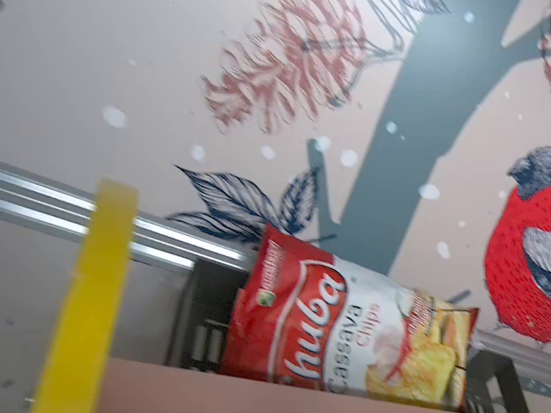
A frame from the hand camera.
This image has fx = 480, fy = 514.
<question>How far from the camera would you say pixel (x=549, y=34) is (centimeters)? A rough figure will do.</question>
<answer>50 centimeters</answer>
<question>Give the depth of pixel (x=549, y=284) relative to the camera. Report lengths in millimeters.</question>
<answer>598 millimeters</answer>
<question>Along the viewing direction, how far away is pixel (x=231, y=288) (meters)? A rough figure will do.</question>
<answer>0.48 meters</answer>
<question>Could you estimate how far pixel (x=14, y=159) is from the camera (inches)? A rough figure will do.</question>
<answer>20 inches</answer>
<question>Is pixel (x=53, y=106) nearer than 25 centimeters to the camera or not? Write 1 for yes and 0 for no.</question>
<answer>0</answer>
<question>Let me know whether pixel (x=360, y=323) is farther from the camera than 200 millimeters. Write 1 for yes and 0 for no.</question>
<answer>1</answer>
